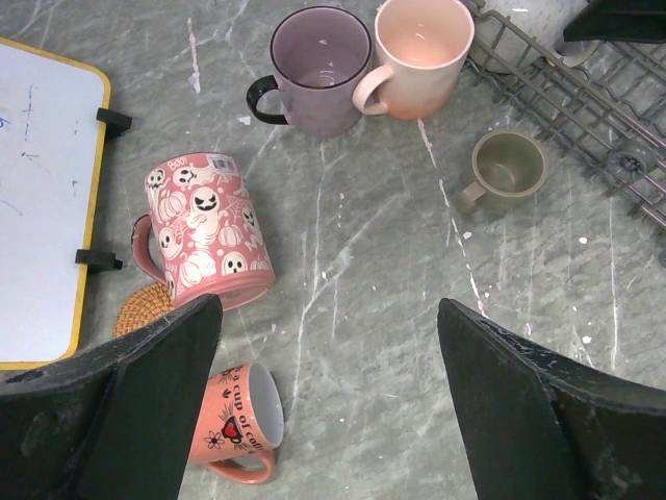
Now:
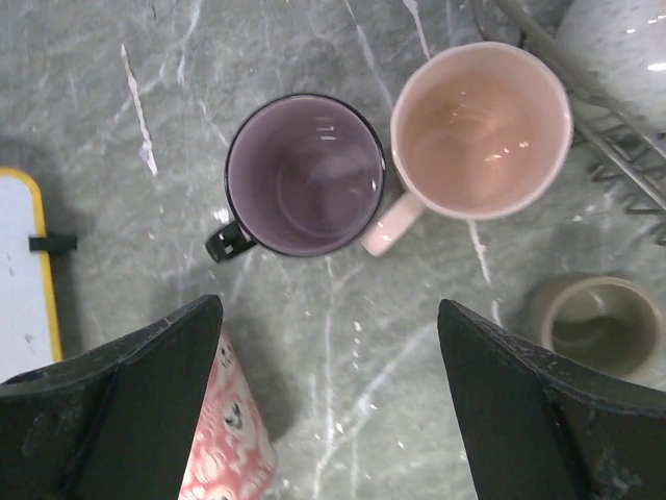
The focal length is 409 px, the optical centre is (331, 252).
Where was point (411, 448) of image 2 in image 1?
[382, 290]
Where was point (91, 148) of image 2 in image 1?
[151, 74]
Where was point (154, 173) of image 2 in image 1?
[197, 91]
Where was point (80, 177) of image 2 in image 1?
[138, 92]
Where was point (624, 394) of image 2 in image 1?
on the gripper
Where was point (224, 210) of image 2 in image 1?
[247, 116]
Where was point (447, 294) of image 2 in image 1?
[408, 175]
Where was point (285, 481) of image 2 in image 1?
[273, 326]
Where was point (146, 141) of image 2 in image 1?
[195, 72]
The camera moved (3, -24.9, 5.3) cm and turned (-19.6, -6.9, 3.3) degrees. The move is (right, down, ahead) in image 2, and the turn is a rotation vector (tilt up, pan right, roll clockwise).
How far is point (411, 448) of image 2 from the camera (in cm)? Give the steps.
Same point in image 1: (382, 290)
Lens distortion: small
With the camera's turn undone = (382, 290) rotated by (19.6, 6.9, -3.3) degrees = (434, 142)
Shift in y = 142 − 448 = -306 px
Pixels from centre = 142 − 252 = -110 px
Depth = (focal length × move down − pixels from centre × move ahead) ÷ shift = (409 × (-24.9) − (-110) × 5.3) ÷ (-306) = (-10184.1 − (-583)) ÷ (-306) = -9601.1 ÷ (-306) = 31.4 cm
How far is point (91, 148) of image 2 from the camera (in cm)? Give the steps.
Same point in image 1: (151, 74)
Lens distortion: small
With the camera's turn undone = (151, 74) rotated by (19.6, 6.9, -3.3) degrees = (156, -101)
Shift in y = -101 − 148 = -249 px
Pixels from centre = -101 − 252 = -353 px
Depth = (focal length × move down − pixels from centre × move ahead) ÷ shift = (409 × (-24.9) − (-353) × 5.3) ÷ (-249) = (-10184.1 − (-1870.9)) ÷ (-249) = -8313.2 ÷ (-249) = 33.4 cm
